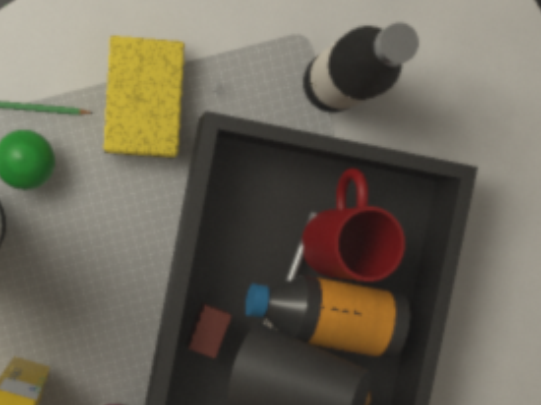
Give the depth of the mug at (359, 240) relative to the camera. That's 972 mm.
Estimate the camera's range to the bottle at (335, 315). About 892 mm from the camera.
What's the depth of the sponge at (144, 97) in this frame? Roughly 922 mm from the viewpoint.
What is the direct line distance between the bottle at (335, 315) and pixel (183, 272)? 144 mm
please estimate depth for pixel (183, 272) Approximately 885 mm.
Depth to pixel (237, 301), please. Depth: 965 mm.
